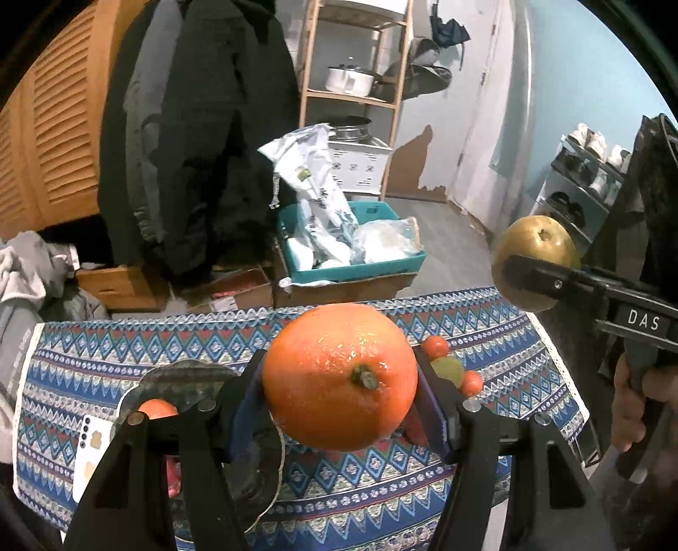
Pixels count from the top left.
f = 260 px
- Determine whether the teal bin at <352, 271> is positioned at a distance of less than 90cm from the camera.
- Yes.
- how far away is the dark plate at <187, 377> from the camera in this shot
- Approximately 29.3cm.
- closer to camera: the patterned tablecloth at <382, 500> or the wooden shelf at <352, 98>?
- The patterned tablecloth.
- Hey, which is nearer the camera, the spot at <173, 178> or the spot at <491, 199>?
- The spot at <173, 178>.
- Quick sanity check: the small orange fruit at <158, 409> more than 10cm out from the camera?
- Yes.
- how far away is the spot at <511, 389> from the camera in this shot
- Approximately 38.2cm.
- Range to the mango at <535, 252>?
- Approximately 11.5cm.
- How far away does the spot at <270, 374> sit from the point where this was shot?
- Approximately 8.9cm.
